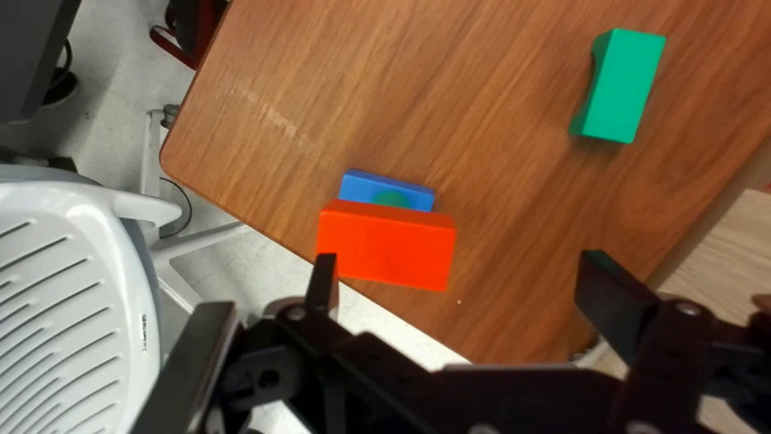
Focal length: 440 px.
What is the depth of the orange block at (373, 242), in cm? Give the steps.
Physical size ≈ 6.8 cm
Edges: (317, 235), (453, 254)
Size in the image = √((453 - 317)² + (254 - 235)²) = 137 px
Distance from the camera = focal length × physical size / size in the image = 440 × 6.8 / 137 = 21.8 cm
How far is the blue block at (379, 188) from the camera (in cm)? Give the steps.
Physical size ≈ 5.8 cm
Edges: (341, 183), (433, 197)
Size in the image = √((433 - 341)² + (197 - 183)²) = 93 px
Distance from the camera = focal length × physical size / size in the image = 440 × 5.8 / 93 = 27.4 cm
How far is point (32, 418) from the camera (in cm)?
52.4
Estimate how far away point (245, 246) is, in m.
1.132
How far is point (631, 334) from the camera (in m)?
0.129
